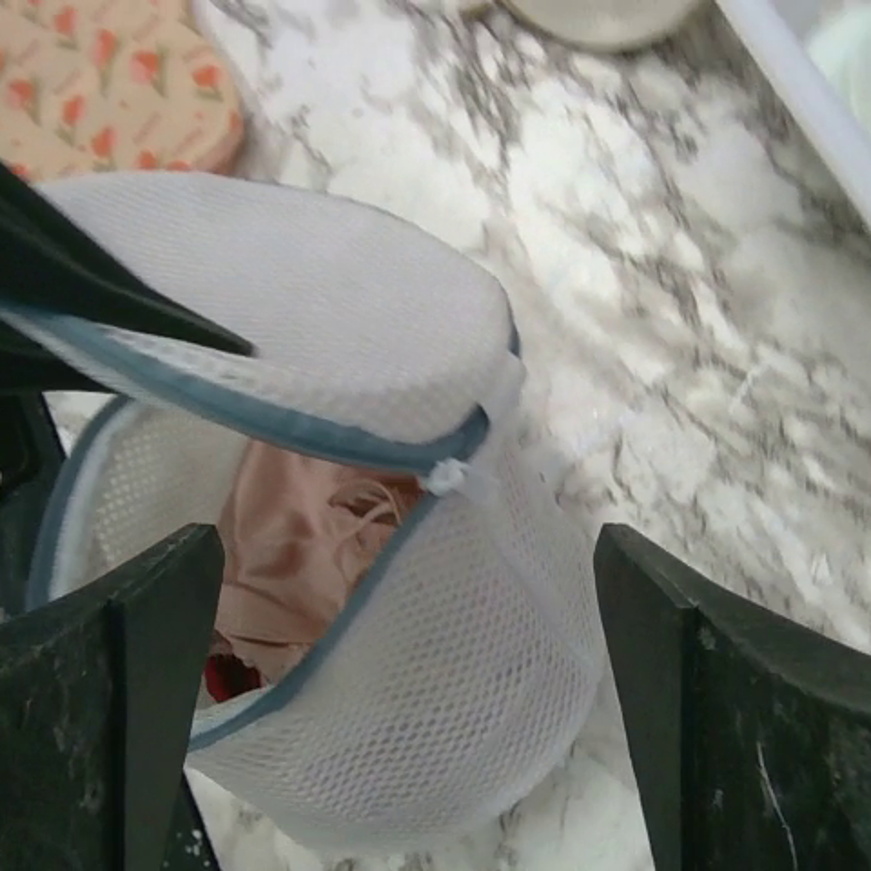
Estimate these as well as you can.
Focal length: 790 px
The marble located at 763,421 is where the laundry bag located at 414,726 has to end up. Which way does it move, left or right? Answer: right
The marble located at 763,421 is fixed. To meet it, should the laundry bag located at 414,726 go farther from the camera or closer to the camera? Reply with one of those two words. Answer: farther
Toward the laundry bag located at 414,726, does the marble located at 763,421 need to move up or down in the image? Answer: down
